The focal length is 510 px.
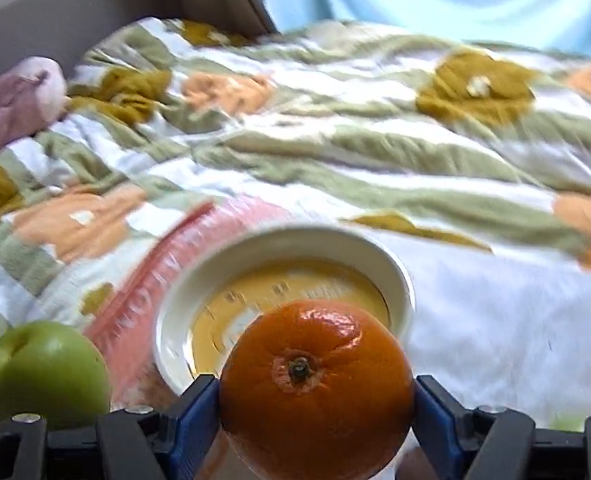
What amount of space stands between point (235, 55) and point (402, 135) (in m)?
0.678

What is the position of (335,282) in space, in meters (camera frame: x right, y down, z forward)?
(0.033, 0.035, 0.433)

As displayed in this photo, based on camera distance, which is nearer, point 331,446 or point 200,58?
point 331,446

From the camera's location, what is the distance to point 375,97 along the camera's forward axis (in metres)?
1.061

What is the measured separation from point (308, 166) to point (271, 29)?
88.2 centimetres

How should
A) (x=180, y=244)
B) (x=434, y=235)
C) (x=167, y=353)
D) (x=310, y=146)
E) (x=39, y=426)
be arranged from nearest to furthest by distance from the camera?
(x=39, y=426), (x=167, y=353), (x=180, y=244), (x=434, y=235), (x=310, y=146)

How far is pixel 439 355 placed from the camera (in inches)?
14.28

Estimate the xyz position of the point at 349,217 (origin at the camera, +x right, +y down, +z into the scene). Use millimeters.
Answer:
(86, -36, 821)

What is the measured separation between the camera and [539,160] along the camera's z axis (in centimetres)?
80.0

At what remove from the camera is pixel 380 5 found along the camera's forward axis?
4.988ft

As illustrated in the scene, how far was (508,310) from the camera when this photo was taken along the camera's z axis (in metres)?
0.382

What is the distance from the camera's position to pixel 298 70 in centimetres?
123.7

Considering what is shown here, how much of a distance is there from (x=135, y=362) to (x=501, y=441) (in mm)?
379

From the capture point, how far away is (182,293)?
426mm

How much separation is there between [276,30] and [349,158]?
900 mm

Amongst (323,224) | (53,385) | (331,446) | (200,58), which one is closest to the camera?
(331,446)

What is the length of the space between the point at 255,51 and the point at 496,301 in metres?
1.247

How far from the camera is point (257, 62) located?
138.1cm

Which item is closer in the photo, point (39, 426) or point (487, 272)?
point (39, 426)

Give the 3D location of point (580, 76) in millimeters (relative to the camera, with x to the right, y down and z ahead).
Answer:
(632, -372, 991)

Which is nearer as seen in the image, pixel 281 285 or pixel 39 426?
pixel 39 426

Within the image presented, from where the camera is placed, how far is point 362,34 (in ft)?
4.214

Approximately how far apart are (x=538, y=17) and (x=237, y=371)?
5.116ft
